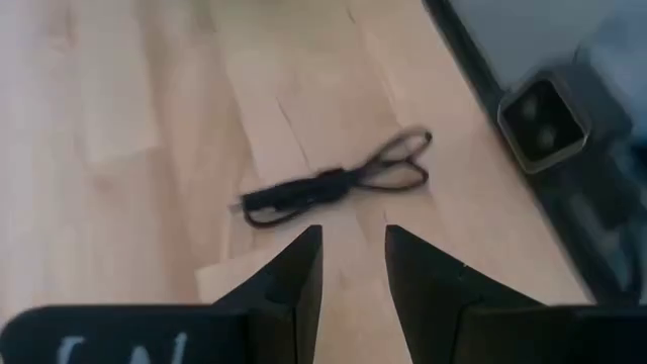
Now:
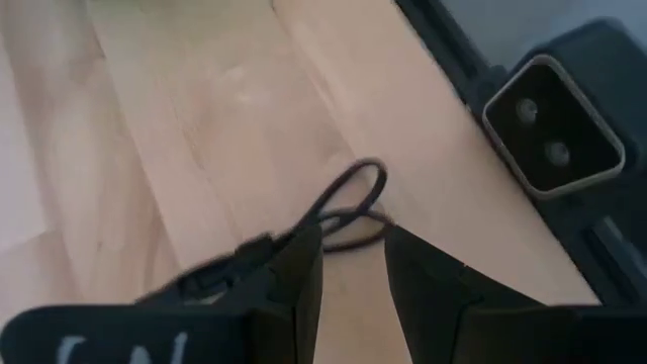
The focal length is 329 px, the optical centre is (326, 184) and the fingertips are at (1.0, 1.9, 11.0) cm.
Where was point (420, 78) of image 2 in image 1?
[453, 85]
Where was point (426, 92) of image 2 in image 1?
[457, 95]
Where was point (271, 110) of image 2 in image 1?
[344, 88]
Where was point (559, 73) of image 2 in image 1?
[555, 85]
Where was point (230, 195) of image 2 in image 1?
[307, 140]
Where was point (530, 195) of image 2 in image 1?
[524, 173]
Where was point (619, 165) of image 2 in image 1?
[584, 137]
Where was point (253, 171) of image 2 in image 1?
[327, 125]
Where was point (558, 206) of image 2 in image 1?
[543, 176]
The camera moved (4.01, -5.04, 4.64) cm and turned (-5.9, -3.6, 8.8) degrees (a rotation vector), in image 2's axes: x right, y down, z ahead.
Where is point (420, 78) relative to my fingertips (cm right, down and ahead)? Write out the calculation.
In image 1: (453, 85)
Lens distortion: small
Corrected for the turn = (453, 85) rotated by (5.9, 3.6, -8.8) degrees = (462, 22)
Shift in y = 22 - 78 = -56 px
Pixels from centre = 22 - 184 = -162 px
Depth = (focal length · move down - pixels from centre · move ahead) / shift = (329 · (-5.04) - (-162) · 4.64) / (-56) = (-1658.16 - (-751.68)) / (-56) = -906.48 / (-56) = 16.2 cm
Right of the camera = (x - centre x) · depth / focal length = (420 - 326) · 16.2 / 329 = 4.6 cm
Down from the camera = (y - centre y) · depth / focal length = (78 - 184) · 16.2 / 329 = -5.2 cm
Offset = (right, down, depth) - fingertips = (4.6, -5.2, 16.2) - (1.0, 1.9, 11.0) = (3.6, -7.1, 5.2) cm
If I closed now, would that point be between the fingertips? no
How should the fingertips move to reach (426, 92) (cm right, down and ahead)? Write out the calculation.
In image 1: (457, 95)
Lens distortion: small
Corrected for the turn = (457, 95) rotated by (5.9, 3.6, -8.8) degrees = (468, 32)
Shift in y = 32 - 92 = -60 px
Pixels from centre = 32 - 184 = -152 px
Depth = (focal length · move down - pixels from centre · move ahead) / shift = (329 · (-5.04) - (-152) · 4.64) / (-60) = (-1658.16 - (-705.28)) / (-60) = -952.88 / (-60) = 15.9 cm
Right of the camera = (x - centre x) · depth / focal length = (426 - 326) · 15.9 / 329 = 4.8 cm
Down from the camera = (y - centre y) · depth / focal length = (92 - 184) · 15.9 / 329 = -4.4 cm
Offset = (right, down, depth) - fingertips = (4.8, -4.4, 15.9) - (1.0, 1.9, 11.0) = (3.8, -6.3, 4.9) cm
If I closed now, would that point be between the fingertips? no
